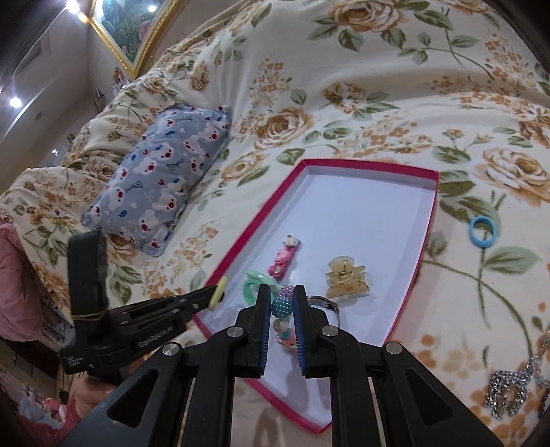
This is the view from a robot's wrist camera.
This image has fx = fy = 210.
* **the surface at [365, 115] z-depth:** 364 millimeters
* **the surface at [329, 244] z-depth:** 230 millimeters
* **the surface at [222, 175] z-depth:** 554 millimeters
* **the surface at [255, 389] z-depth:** 148 millimeters
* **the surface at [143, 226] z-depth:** 478 millimeters
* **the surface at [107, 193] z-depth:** 441 millimeters
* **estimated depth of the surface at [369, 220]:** 220 millimeters
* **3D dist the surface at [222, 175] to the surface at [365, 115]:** 394 millimeters
